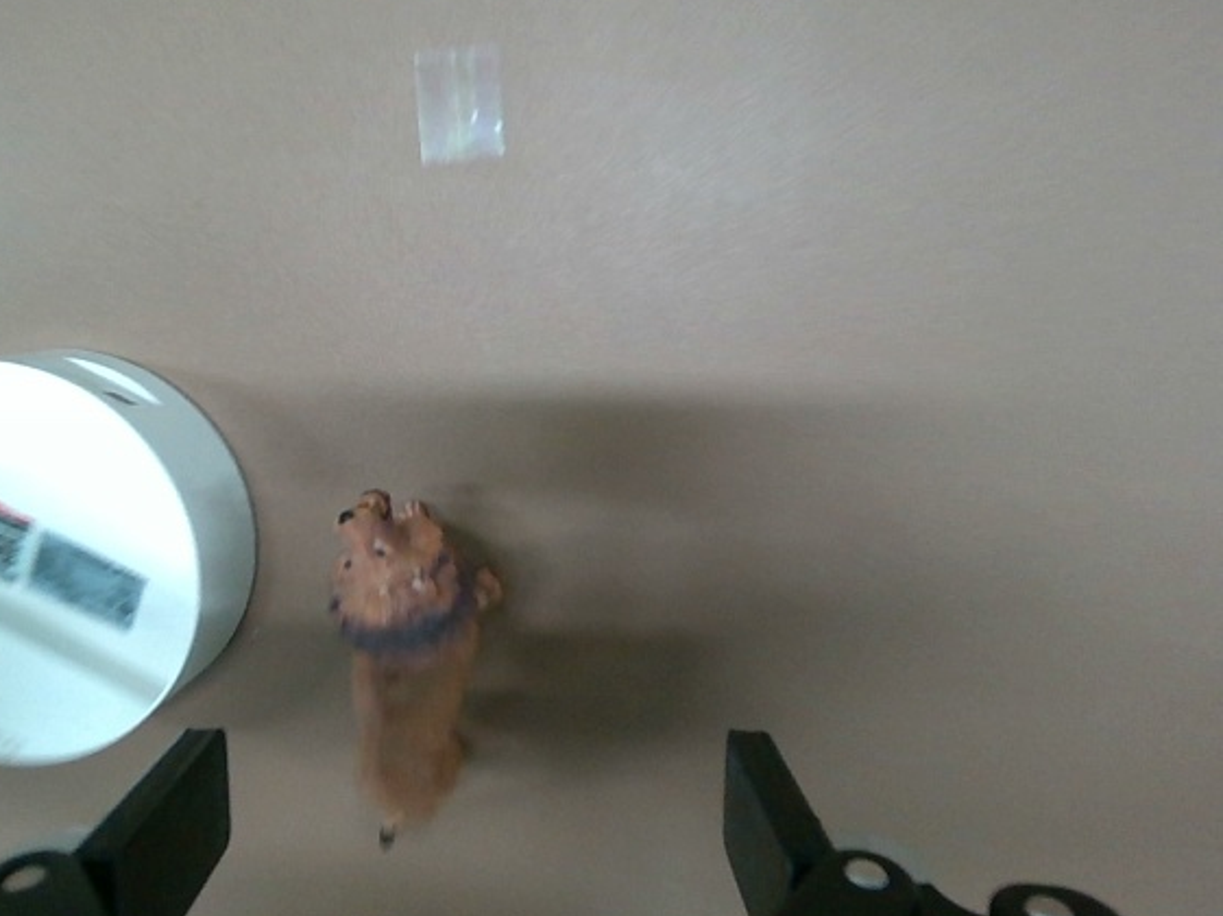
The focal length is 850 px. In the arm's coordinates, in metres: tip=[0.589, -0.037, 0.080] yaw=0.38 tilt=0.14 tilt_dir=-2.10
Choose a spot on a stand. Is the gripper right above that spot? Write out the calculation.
Stand: at (27, 552)
Spot straight below the gripper: (534, 579)
Error right in the image ≈ -0.146 m
Error up in the image ≈ 0.014 m
Image right, in the arm's axes = (cos(yaw), sin(yaw)) = (cos(0.38), sin(0.38)) = (0.929, 0.371)
Image up, in the arm's axes = (-sin(yaw), cos(yaw)) = (-0.371, 0.929)
Move = error right · image right + error up · image up = -0.146 · (0.929, 0.371) + 0.014 · (-0.371, 0.929) = (-0.141, -0.041) m
New position = tip + move = (0.589, -0.037) + (-0.141, -0.041) = (0.448, -0.078) m
Length of the move = √((-0.141)² + (-0.041)²) = 0.147 m
Lined up (within 0.02 m)? 0.147 ≥ 0.02, so no
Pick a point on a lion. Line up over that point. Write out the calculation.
Lion: at (410, 648)
Spot straight below the gripper: (534, 579)
Error right in the image ≈ -0.021 m
Error up in the image ≈ 0.007 m, after correcting for the viewing angle (in raw pixels, the point is below the landing spot)
Image right, in the arm's axes = (cos(yaw), sin(yaw)) = (cos(0.38), sin(0.38)) = (0.929, 0.371)
Image up, in the arm's axes = (-sin(yaw), cos(yaw)) = (-0.371, 0.929)
Move = error right · image right + error up · image up = -0.021 · (0.929, 0.371) + 0.007 · (-0.371, 0.929) = (-0.022, -0.001) m
New position = tip + move = (0.589, -0.037) + (-0.022, -0.001) = (0.567, -0.038) m
Length of the move = √((-0.022)² + (-0.001)²) = 0.022 m
Lined up already (within 0.02 m)? 0.022 ≥ 0.02, so no
